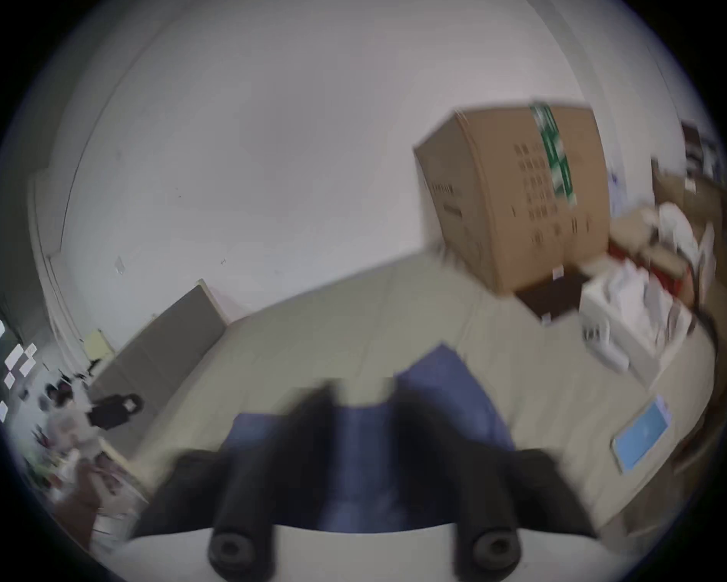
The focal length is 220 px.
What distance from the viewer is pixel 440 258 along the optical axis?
104.4 centimetres

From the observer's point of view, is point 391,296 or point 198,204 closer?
point 391,296

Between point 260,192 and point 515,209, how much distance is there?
3.809 feet

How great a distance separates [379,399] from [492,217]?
20.43 inches

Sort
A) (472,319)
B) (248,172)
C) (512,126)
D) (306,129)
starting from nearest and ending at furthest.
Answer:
(512,126), (472,319), (306,129), (248,172)

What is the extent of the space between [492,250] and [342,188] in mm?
768

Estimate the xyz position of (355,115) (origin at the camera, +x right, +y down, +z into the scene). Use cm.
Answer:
(-3.6, -84.7, 83.5)

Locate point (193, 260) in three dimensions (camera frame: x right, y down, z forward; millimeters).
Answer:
(-1198, -216, 1232)

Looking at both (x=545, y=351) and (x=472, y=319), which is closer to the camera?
(x=545, y=351)

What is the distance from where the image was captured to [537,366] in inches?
13.71

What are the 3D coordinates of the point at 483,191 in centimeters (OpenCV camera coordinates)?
(30.2, -25.0, 46.1)

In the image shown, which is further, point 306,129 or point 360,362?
point 306,129

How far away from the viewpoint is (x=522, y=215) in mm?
437

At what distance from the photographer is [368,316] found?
0.814 metres

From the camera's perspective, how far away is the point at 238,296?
1.326 metres

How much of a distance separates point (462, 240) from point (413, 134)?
576 mm

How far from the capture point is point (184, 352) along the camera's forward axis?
92.3cm

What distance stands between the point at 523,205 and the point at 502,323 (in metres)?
0.312

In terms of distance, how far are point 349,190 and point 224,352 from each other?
1107 millimetres

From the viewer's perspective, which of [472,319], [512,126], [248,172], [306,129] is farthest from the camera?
[248,172]

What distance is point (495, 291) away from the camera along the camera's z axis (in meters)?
0.603

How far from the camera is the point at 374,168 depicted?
95.4 cm

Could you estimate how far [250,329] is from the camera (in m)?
1.192
